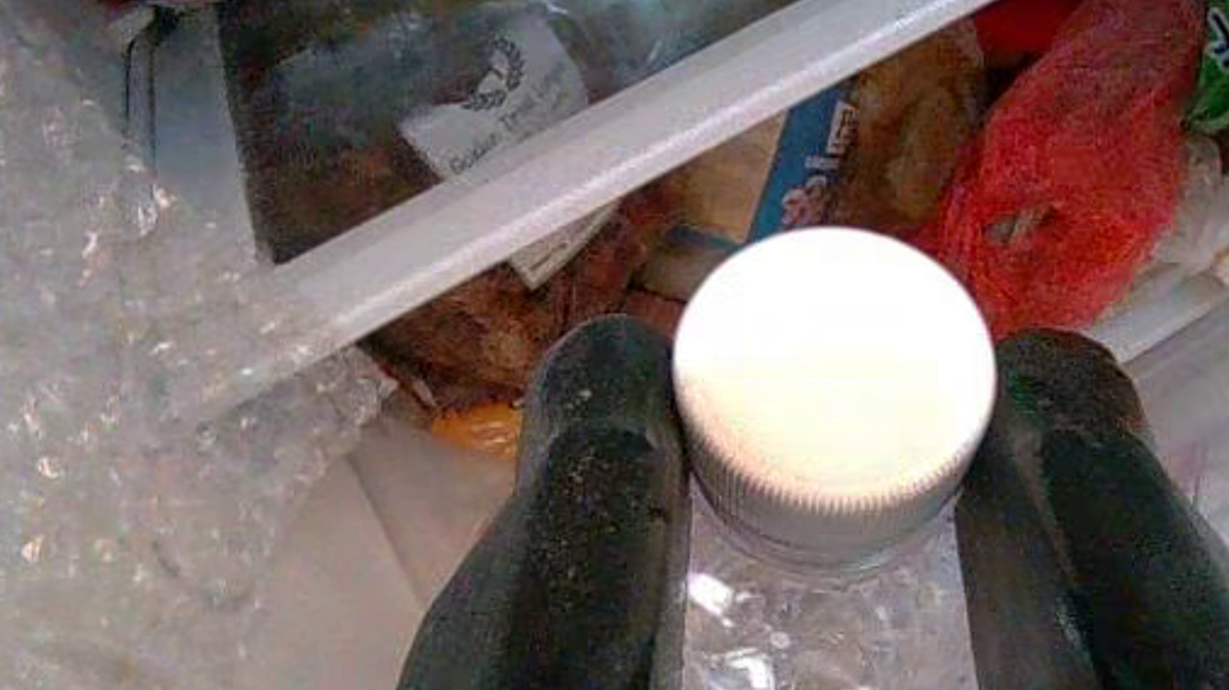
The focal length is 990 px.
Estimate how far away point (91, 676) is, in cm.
14.5
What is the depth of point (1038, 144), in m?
0.406
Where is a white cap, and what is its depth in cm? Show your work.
Location: (831, 353)
Endpoints: (754, 533), (898, 244)
Span in pixels = √((898 - 754)² + (533 - 244)²) = 323 px
Actual span ≈ 2.9 cm
Depth = focal length × actual span / span in pixels = 990 × 2.9 / 323 = 8.9 cm
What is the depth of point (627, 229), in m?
0.407
